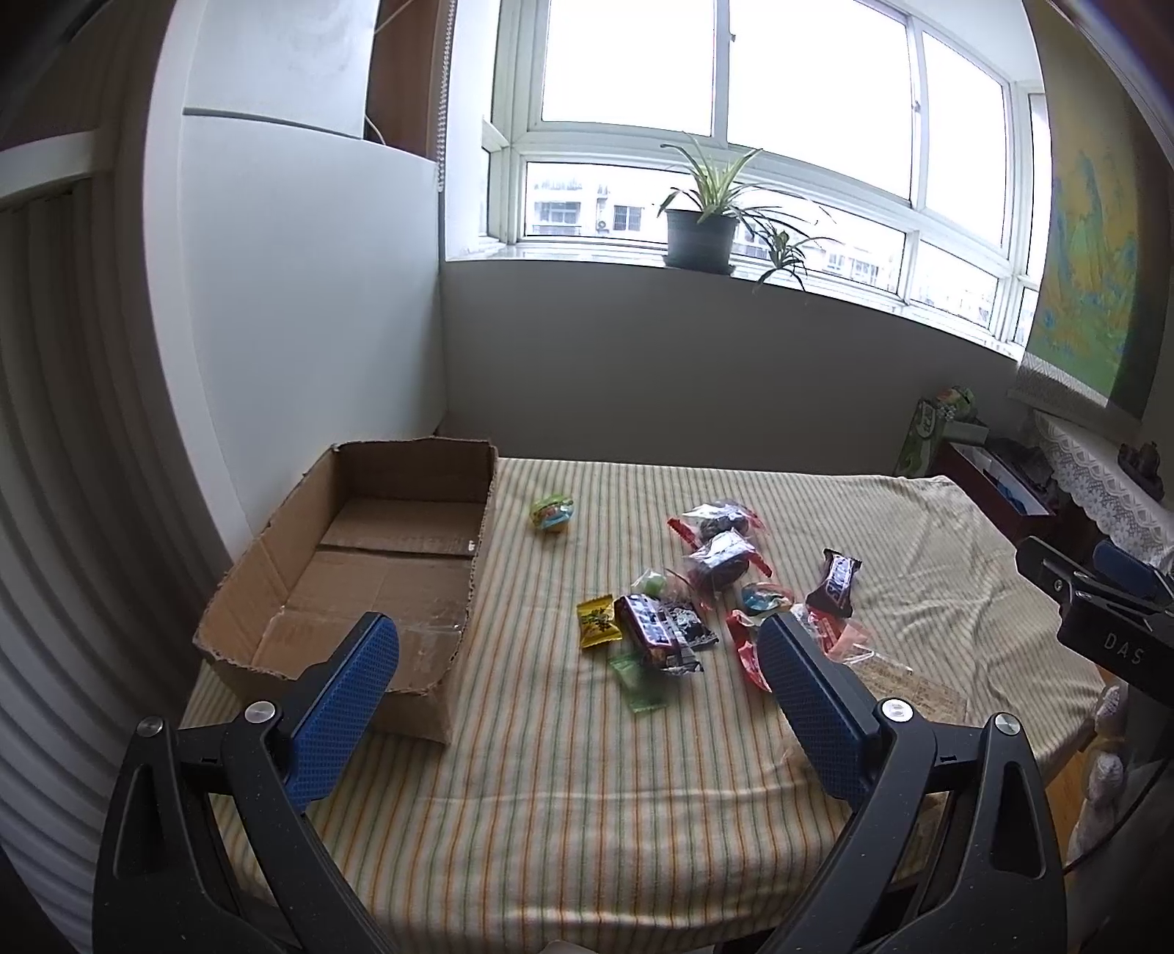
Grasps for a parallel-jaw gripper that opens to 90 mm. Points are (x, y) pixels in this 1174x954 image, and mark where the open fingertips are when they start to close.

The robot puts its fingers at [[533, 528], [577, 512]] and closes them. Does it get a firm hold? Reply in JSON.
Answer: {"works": true}

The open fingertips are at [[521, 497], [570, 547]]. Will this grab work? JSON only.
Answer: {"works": false, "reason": "blocked"}

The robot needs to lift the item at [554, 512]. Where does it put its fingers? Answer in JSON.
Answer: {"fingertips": [[528, 533], [582, 506]]}

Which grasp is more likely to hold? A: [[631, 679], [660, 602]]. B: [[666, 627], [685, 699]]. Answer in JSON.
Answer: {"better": "A", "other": "finger_hits_object"}

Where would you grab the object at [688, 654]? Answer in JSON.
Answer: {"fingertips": [[611, 666], [684, 614]]}

